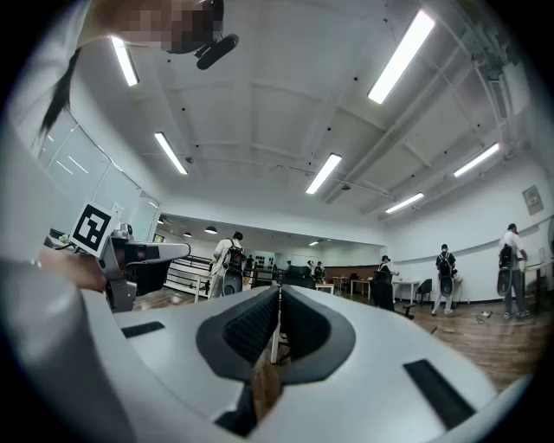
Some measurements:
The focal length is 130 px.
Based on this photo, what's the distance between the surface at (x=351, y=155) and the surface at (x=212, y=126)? 10.8 ft
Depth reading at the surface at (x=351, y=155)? 8.7 ft
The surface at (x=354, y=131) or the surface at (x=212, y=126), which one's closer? the surface at (x=354, y=131)
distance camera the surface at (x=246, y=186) 13.5 ft
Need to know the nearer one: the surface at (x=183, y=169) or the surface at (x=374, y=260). the surface at (x=183, y=169)
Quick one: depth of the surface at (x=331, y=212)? 14.3 ft
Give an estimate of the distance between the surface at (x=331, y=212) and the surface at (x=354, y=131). 8.9 ft
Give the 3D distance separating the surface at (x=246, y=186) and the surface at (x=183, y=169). 6.5 ft
